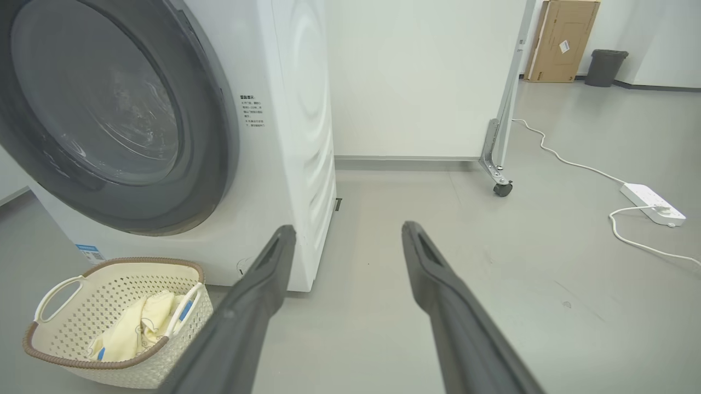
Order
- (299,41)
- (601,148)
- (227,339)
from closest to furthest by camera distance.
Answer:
(227,339), (299,41), (601,148)

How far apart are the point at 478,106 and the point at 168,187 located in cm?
98.3

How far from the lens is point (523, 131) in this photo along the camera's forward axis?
59.46 inches

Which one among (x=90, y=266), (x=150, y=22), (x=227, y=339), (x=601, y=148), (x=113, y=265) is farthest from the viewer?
(x=601, y=148)

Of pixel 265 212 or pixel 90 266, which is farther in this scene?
pixel 90 266

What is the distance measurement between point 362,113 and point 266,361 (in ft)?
2.718

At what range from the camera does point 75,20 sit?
0.365 meters

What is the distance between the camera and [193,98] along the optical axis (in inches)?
14.24

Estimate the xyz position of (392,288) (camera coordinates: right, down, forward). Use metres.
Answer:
(0.106, 0.223, 0.659)

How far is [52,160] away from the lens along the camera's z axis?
47.5 cm

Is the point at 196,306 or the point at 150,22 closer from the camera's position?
the point at 150,22

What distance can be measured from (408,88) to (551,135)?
3.278 feet

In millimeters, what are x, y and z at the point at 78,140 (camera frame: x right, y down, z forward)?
(-492, -103, 482)

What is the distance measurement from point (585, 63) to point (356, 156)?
2.911 metres

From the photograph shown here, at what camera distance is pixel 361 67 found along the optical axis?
932 mm

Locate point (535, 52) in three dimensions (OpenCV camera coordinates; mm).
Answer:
(1711, -1314, 2438)

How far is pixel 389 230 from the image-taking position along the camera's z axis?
2.757 feet

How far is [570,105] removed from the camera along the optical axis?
189.2 centimetres

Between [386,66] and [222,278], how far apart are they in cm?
81.4

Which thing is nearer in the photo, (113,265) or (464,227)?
(113,265)

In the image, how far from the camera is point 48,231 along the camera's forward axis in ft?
2.974

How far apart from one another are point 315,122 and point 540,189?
0.889 metres

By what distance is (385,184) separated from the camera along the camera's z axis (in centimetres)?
107.7
